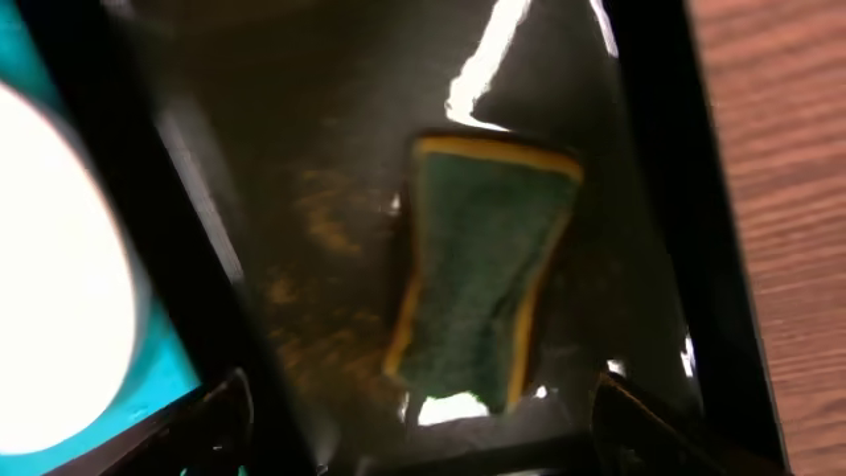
Q: What's the spacing between the jaw tips and the green sponge?
A: 6.0 cm
